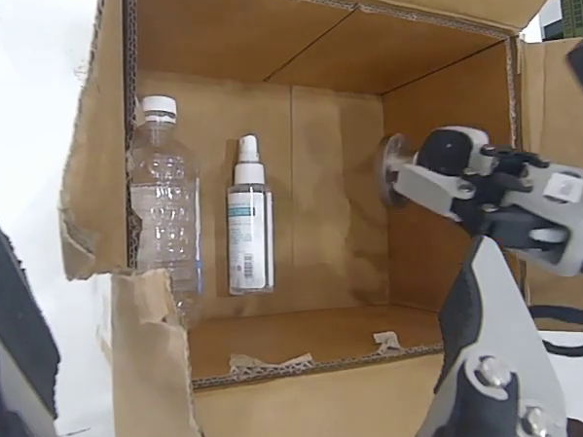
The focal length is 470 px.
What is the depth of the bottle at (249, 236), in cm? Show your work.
True size: about 13.8 cm
Endpoints: (246, 135), (252, 292)
Size in pixels = sqrt((252 - 246)^2 + (292 - 135)^2) = 157 px
Depth = focal length * true size / size in pixels = 470 * 13.8 / 157 = 41.3 cm
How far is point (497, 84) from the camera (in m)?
0.366
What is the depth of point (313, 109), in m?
0.470
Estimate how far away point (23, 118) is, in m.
0.370
